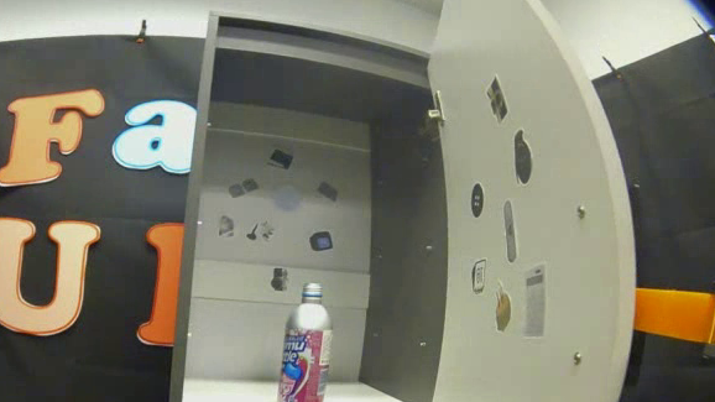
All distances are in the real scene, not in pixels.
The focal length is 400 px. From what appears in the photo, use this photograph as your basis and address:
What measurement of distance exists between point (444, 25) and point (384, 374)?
696mm

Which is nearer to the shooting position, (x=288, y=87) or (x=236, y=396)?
(x=236, y=396)

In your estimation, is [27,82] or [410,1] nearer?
[27,82]

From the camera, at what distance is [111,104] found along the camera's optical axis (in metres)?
0.91

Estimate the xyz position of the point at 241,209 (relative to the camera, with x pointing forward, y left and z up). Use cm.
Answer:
(76.1, 22.8, -1.8)

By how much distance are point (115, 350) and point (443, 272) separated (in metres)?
0.73

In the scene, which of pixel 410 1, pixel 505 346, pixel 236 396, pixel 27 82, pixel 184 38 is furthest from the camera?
pixel 410 1

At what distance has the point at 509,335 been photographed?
16.50 inches

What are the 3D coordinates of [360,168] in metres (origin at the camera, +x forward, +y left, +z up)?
(0.896, -0.010, 0.081)

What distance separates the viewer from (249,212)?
765 mm

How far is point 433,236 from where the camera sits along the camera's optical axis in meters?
0.63

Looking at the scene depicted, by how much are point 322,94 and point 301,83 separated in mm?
65

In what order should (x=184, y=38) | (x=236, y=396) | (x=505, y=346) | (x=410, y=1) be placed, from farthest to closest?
(x=410, y=1)
(x=184, y=38)
(x=236, y=396)
(x=505, y=346)

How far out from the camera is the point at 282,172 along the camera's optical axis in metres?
0.82

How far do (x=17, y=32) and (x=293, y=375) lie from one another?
142.8 centimetres

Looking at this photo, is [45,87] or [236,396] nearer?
[236,396]

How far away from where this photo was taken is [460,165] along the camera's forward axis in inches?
22.62

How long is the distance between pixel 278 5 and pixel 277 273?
1291mm

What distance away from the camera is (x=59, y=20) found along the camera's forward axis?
0.94 m

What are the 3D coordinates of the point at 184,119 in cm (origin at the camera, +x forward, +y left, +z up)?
(97.8, 44.1, 26.4)

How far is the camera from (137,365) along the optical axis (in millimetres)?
723

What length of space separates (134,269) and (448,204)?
27.42 inches

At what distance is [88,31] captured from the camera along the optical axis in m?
0.98
